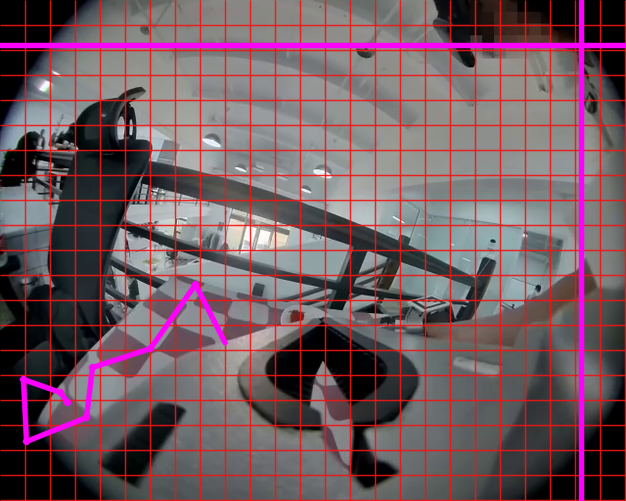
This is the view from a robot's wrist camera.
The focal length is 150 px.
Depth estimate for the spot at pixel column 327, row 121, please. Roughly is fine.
Around 330 cm

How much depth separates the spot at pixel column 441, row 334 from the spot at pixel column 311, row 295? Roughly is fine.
Around 204 cm

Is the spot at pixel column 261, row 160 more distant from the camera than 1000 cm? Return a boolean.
False

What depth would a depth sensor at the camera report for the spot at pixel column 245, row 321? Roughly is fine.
Around 31 cm

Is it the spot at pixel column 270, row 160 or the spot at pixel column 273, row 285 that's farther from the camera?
The spot at pixel column 270, row 160

